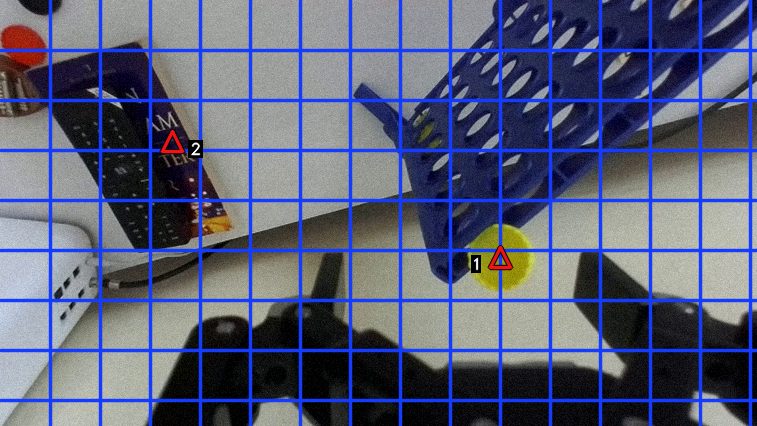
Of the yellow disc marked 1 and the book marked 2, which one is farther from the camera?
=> book
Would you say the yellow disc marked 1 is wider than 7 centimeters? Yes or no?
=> No
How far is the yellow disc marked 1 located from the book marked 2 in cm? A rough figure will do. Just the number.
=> 33
